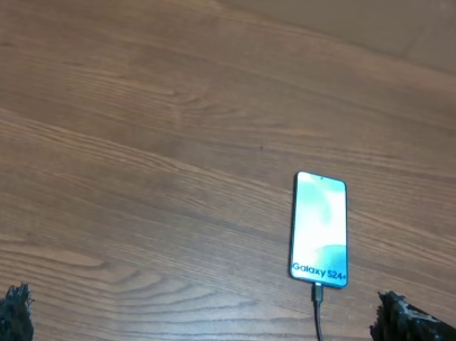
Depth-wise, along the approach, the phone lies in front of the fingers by 32.4 centimetres.
